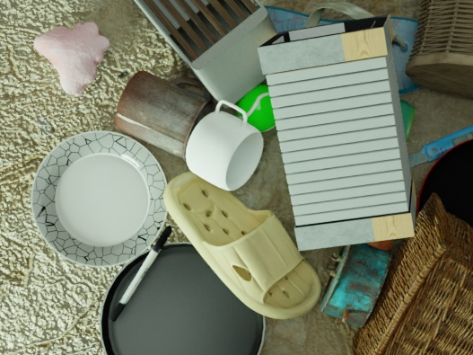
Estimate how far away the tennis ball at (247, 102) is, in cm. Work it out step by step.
Opposite edges: (249, 91), (273, 128)
True span parallel to the image plane: about 6.1 cm
Span in the image = sqrt((273 - 249)^2 + (128 - 91)^2) = 44 px
Focal length: about 820 px
Depth = focal length * true span / span in the image = 820 * 6.1 / 44 = 113.7 cm
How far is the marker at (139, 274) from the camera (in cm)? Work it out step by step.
Opposite edges: (171, 227), (110, 320)
True span parallel to the image plane: about 15.2 cm
Span in the image = sqrt((171 - 110)^2 + (320 - 227)^2) = 111 px
Depth = focal length * true span / span in the image = 820 * 15.2 / 111 = 112.3 cm
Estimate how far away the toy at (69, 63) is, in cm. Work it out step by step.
Opposite edges: (39, 34), (81, 94)
True span parallel to the image plane: about 10.0 cm
Span in the image = sqrt((81 - 39)^2 + (94 - 34)^2) = 73 px
Depth = focal length * true span / span in the image = 820 * 10.0 / 73 = 112.3 cm
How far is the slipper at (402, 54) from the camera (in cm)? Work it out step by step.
Opposite edges: (267, 13), (417, 26)
True span parallel to the image plane: about 20.9 cm
Span in the image = sqrt((417 - 267)^2 + (26 - 13)^2) = 151 px
Depth = focal length * true span / span in the image = 820 * 20.9 / 151 = 113.5 cm
